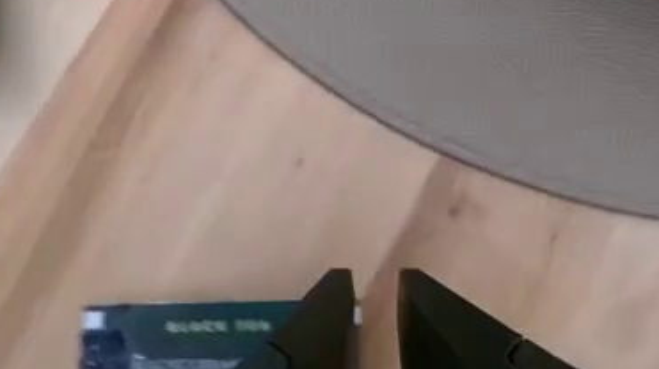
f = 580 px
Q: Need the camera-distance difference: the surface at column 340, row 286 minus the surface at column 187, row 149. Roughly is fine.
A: -0.05 m
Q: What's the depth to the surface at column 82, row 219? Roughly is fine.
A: 0.14 m
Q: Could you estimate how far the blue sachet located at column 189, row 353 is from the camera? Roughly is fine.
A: 0.13 m
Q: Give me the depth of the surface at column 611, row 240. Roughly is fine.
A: 0.14 m
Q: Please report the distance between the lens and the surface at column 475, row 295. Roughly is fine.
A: 0.14 m
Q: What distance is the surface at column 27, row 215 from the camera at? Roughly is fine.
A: 0.14 m
